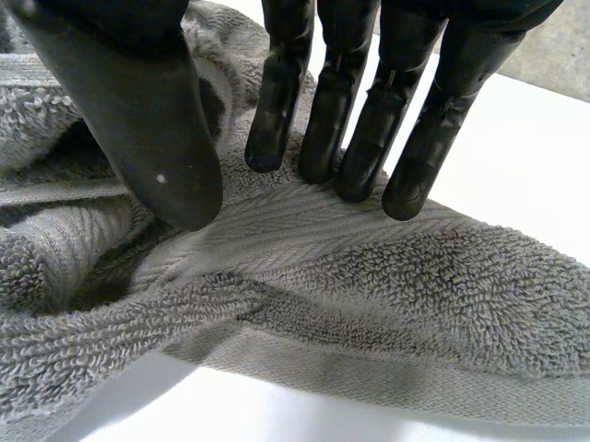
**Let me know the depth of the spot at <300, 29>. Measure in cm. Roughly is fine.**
Around 13 cm.

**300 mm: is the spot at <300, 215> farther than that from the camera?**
no

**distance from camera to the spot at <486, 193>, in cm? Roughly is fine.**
40 cm or so.

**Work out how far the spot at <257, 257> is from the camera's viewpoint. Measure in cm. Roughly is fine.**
The spot at <257, 257> sits about 18 cm away.

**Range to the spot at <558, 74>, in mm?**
It's about 568 mm away.

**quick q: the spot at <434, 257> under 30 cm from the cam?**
yes

